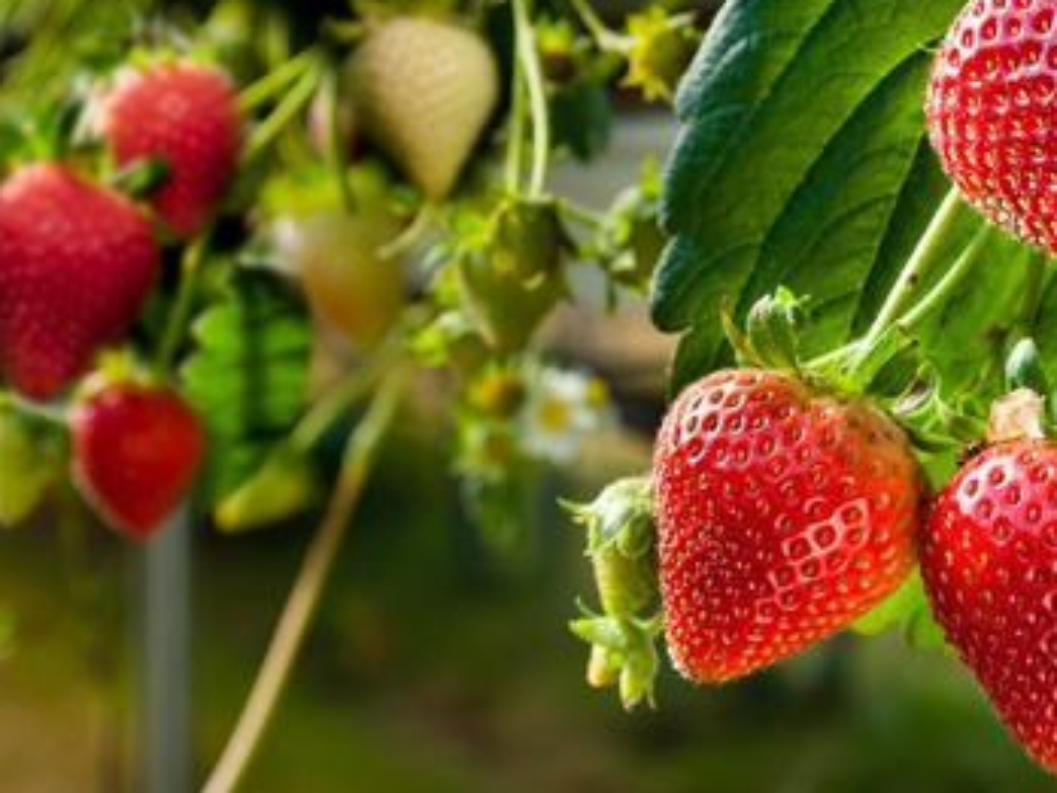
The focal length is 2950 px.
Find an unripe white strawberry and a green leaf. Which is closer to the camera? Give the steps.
Unripe white strawberry: at (423, 95), depth ≈ 43.9 cm
Green leaf: at (836, 68), depth ≈ 35.1 cm
Compare the depths: 35.1 < 43.9
Answer: green leaf
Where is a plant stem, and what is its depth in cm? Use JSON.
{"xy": [274, 651], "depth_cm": 57.6}
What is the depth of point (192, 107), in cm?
46.7
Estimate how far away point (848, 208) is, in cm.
35.2
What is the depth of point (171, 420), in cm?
47.8
